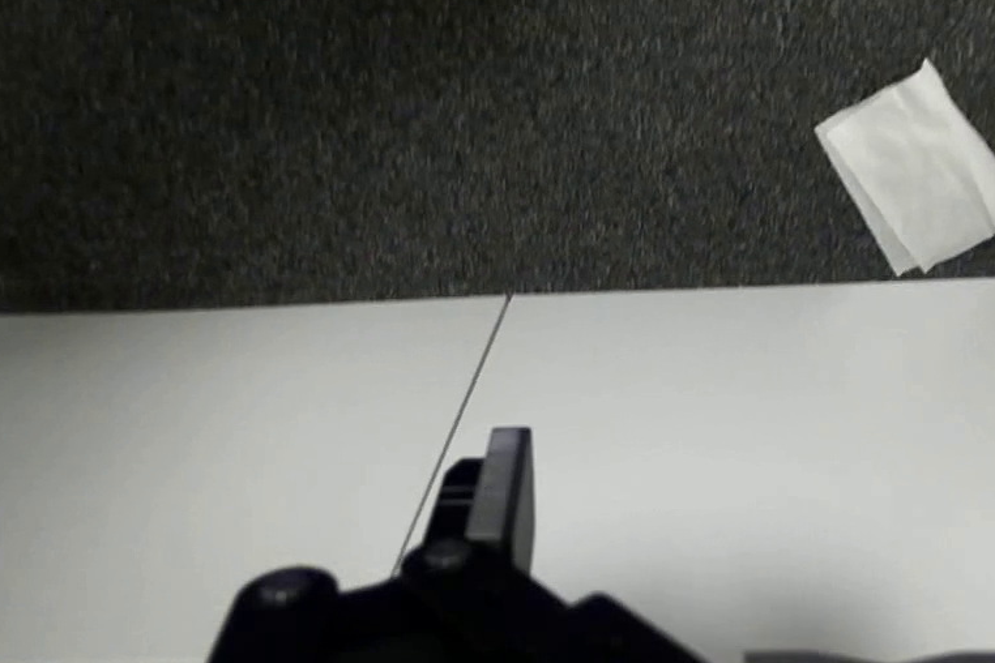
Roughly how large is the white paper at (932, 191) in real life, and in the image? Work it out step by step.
True size ≈ 19.5 cm
Opposite edges: (875, 95), (967, 249)
Size in pixels = √((967 − 875)² + (249 − 95)²) = 179 px
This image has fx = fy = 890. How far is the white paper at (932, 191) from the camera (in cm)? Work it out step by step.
Distance = focal length × true size / size in pixels = 890 × 19.5 / 179 = 97.0 cm
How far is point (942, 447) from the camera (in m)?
0.572
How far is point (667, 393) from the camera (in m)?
0.668
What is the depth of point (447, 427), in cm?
63.8
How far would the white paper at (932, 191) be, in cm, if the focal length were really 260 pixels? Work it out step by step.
Distance = focal length × true size / size in pixels = 260 × 19.5 / 179 = 28.3 cm
